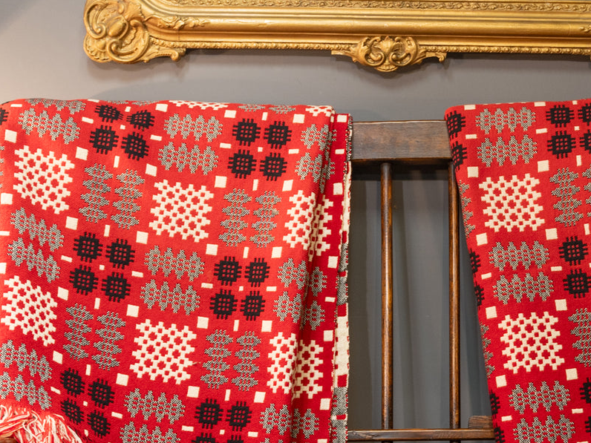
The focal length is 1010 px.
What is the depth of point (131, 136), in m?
1.581
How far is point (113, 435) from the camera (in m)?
1.513
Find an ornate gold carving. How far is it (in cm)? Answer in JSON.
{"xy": [389, 53], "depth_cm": 168.3}
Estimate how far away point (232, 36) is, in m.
1.680
